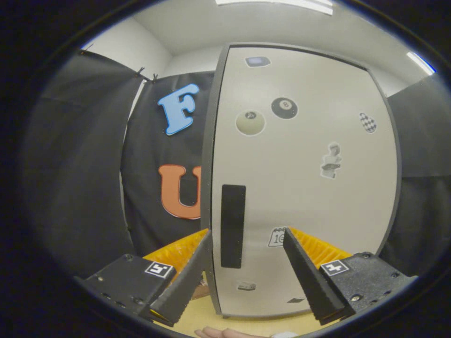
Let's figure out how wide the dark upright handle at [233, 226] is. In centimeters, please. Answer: 3.3 centimeters
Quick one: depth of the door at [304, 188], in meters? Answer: 0.207 meters
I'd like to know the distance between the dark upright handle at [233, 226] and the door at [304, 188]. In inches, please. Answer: 4.7 inches
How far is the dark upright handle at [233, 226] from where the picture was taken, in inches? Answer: 8.1 inches
